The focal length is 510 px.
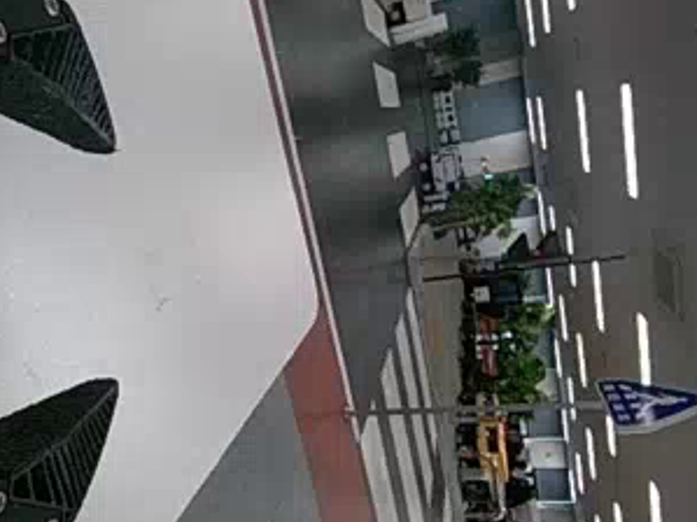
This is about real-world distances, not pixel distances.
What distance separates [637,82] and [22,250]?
20.730ft

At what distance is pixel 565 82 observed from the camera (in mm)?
8856

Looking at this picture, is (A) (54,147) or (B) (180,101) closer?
(A) (54,147)

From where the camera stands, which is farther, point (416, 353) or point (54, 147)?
point (416, 353)

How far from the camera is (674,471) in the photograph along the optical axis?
19.121 feet

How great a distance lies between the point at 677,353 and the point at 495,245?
6.649 m

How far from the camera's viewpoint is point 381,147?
20.251 ft

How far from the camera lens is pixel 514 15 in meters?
13.390

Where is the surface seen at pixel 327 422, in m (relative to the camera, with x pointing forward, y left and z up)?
(3.119, 0.134, -1.001)

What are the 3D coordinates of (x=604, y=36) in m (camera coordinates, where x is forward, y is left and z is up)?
(6.292, -3.066, 2.705)

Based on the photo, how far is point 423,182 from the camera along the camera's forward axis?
9.509 meters

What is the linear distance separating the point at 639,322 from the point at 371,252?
3.691m

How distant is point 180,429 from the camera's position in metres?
0.362

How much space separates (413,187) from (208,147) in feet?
26.609

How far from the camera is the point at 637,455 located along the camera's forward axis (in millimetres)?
7351

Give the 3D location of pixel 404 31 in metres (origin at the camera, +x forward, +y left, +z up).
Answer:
(8.578, -0.925, 3.857)

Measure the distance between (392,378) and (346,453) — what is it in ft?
5.218

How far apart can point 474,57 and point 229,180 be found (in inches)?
577.74

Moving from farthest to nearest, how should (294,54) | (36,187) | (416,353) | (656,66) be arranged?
(416,353) > (656,66) > (294,54) > (36,187)

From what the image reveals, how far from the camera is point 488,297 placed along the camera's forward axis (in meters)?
14.246

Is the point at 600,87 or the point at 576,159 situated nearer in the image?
the point at 600,87

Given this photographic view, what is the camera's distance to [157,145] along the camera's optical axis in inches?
14.94

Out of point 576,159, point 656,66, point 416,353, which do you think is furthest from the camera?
point 576,159
